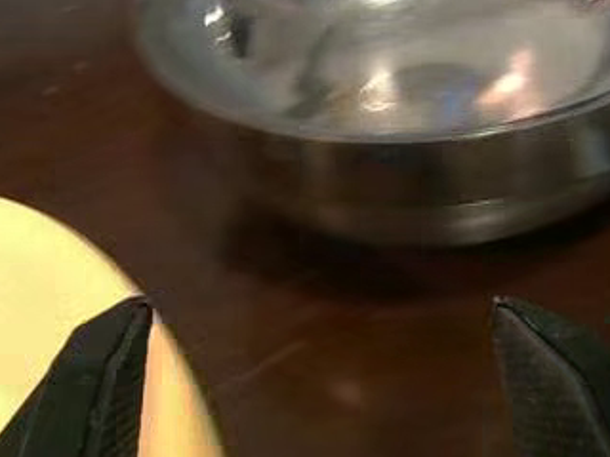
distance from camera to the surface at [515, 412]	10.5 centimetres.
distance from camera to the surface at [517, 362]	10.3 centimetres.
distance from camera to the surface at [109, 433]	8.0 centimetres.
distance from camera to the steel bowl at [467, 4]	23.5 centimetres.
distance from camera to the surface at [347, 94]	23.4 centimetres.
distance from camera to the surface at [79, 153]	27.4 centimetres.
